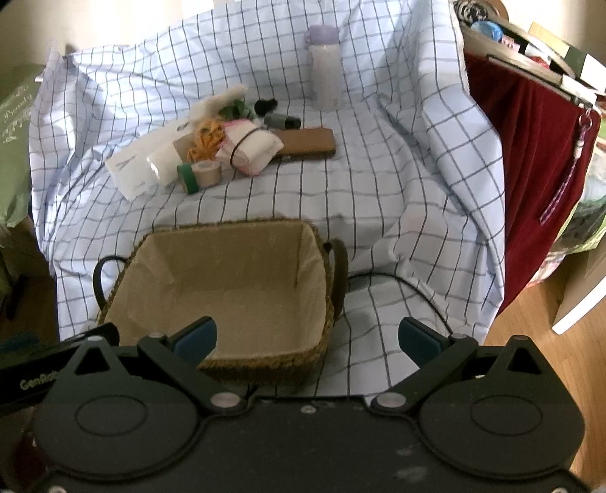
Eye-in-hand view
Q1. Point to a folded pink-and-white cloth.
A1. column 250, row 150

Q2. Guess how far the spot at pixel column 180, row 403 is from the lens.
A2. Roughly 5.1 cm.

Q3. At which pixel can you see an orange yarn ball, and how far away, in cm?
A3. column 208, row 142, 40.9 cm

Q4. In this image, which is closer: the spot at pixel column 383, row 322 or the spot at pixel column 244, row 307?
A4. The spot at pixel column 383, row 322.

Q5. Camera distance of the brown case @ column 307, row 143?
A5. Close to 41.5 cm.

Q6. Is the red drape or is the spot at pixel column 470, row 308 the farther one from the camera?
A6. The more distant is the spot at pixel column 470, row 308.

